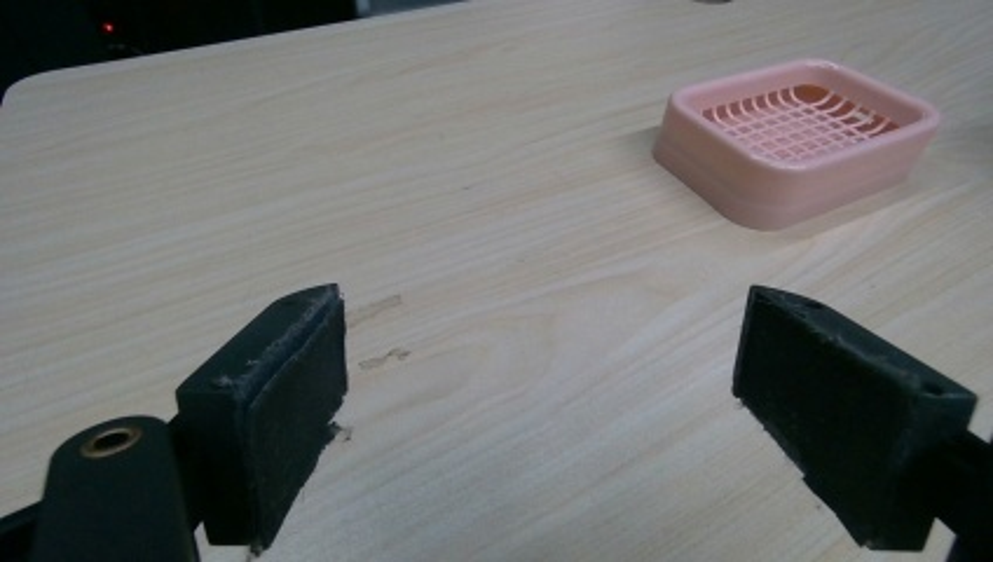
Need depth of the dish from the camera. 10.6 inches
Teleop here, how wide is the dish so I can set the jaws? 5.2 inches
